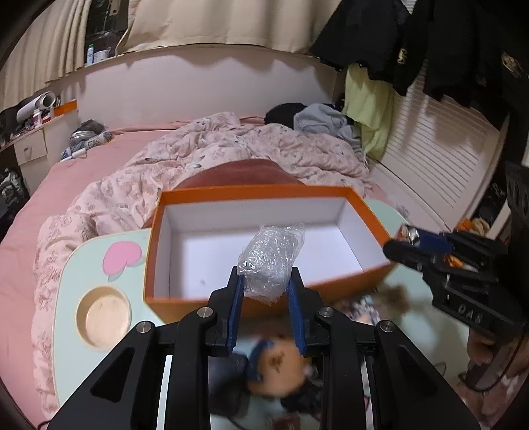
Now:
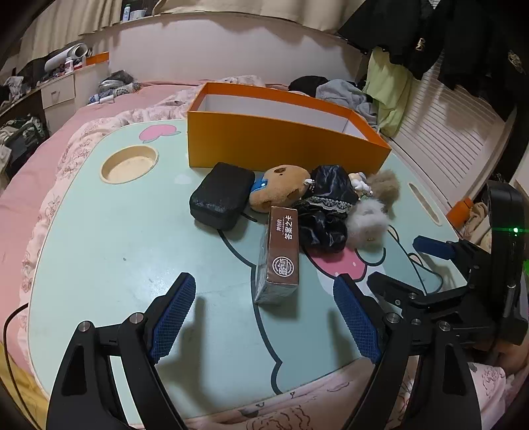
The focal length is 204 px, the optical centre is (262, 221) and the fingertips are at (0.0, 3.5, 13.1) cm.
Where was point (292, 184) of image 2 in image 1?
[294, 383]
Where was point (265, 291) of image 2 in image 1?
out of view
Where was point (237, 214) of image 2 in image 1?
[237, 399]
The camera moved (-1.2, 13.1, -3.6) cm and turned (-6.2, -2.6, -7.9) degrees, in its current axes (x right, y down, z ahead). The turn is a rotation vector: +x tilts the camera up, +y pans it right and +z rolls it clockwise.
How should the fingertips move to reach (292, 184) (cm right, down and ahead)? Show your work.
Match in image 1: (294, 383)
Lens distortion: too large to triangulate
Depth by eye: about 15.6 cm
Right of the camera = (x - centre x) * depth / focal length = (292 - 262) * 15.6 / 204 = 2.3 cm
Down from the camera = (y - centre y) * depth / focal length = (184 - 221) * 15.6 / 204 = -2.8 cm
Offset = (right, down, depth) - fingertips = (2.3, -2.8, 15.6) - (0.0, 3.5, 13.1) = (2.3, -6.3, 2.5) cm
Between the fingers? no
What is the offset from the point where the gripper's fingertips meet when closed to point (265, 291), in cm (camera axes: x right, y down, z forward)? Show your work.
Match in image 1: out of view, so can't triangulate
Depth by eye: about 11.3 cm
Right of the camera = (x - centre x) * depth / focal length = (265 - 262) * 11.3 / 204 = 0.2 cm
Down from the camera = (y - centre y) * depth / focal length = (291 - 221) * 11.3 / 204 = 3.9 cm
Offset = (right, down, depth) - fingertips = (0.2, 3.9, 11.3) - (0.0, 3.5, 13.1) = (0.2, 0.4, -1.8) cm
Between the fingers? yes
